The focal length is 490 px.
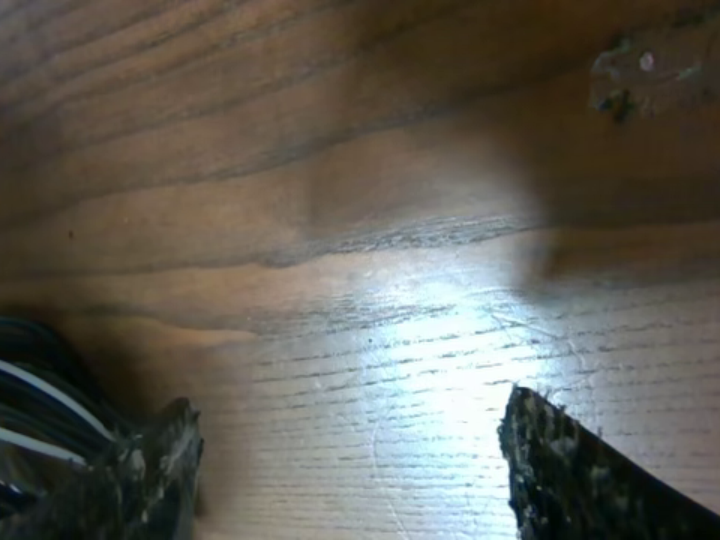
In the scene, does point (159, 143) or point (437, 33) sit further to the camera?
point (159, 143)

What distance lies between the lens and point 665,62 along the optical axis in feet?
0.299

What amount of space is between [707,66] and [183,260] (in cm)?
12.9

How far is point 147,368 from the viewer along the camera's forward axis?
0.162 m

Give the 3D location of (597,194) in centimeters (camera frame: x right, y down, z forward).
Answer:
(4.9, -1.6, 10.3)

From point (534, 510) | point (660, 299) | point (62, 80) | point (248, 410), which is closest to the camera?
point (534, 510)

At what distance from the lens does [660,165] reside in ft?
0.321

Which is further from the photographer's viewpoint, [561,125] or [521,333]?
[521,333]

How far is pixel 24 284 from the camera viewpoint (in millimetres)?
163

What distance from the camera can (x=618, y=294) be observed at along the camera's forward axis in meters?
0.110

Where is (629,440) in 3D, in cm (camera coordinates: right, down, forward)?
(6.6, 4.2, 12.3)

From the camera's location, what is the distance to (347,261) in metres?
0.125

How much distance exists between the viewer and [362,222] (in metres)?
0.120

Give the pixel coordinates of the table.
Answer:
(359,225)

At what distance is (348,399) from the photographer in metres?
0.143

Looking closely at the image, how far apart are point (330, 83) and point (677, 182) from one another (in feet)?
0.244

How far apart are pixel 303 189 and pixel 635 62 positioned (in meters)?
0.074

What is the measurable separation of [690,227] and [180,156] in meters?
0.119
